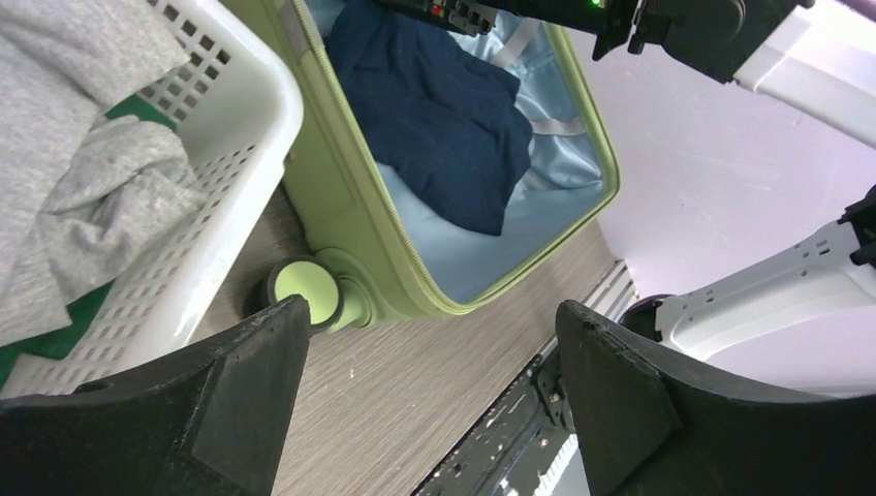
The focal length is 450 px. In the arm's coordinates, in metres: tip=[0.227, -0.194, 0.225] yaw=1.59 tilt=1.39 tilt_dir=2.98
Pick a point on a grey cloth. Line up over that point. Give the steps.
Grey cloth: pixel (98, 185)
Where the gripper would land: (204, 379)
Gap right in the image ≈ -0.090 m
Gap up in the image ≈ 0.068 m
Image right, in the arm's axes = (cos(yaw), sin(yaw)) = (cos(1.59), sin(1.59)) = (-0.019, 1.000)
Image up, in the arm's axes = (-sin(yaw), cos(yaw)) = (-1.000, -0.019)
Move = gap right × image right + gap up × image up = -0.090 × (-0.019, 1.000) + 0.068 × (-1.000, -0.019) = (-0.066, -0.091) m
Target = tip + move = (0.227, -0.194) + (-0.066, -0.091) = (0.161, -0.285) m
Distance to move = √((-0.066)² + (-0.091)²) = 0.112 m
Lined up before moving (within 0.02 m)? 0.112 ≥ 0.02, so no
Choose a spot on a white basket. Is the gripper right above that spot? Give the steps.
White basket: pixel (229, 97)
Where the gripper would land: (204, 379)
Gap right in the image ≈ -0.046 m (as if seen from straight overhead; perspective puts the point's pixel right of the landing spot)
Gap up in the image ≈ 0.150 m
Image right, in the arm's axes = (cos(yaw), sin(yaw)) = (cos(1.59), sin(1.59)) = (-0.019, 1.000)
Image up, in the arm's axes = (-sin(yaw), cos(yaw)) = (-1.000, -0.019)
Move = gap right × image right + gap up × image up = -0.046 × (-0.019, 1.000) + 0.150 × (-1.000, -0.019) = (-0.149, -0.049) m
Target = tip + move = (0.227, -0.194) + (-0.149, -0.049) = (0.078, -0.243) m
Distance to move = √((-0.149)² + (-0.049)²) = 0.157 m
Lined up (within 0.02 m)? 0.157 ≥ 0.02, so no
